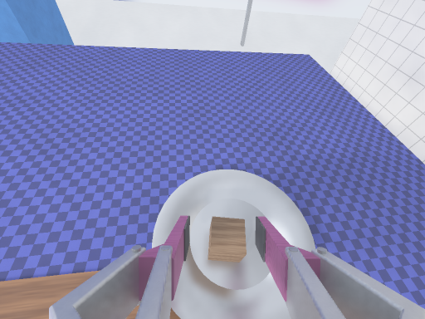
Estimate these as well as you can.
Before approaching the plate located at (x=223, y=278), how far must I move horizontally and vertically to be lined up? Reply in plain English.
The offset is 2 mm right and 52 mm down.

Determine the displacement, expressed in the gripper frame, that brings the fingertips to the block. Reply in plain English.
You'd move 4 mm right, 13 mm down and 9 mm forward.

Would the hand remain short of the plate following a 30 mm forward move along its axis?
No

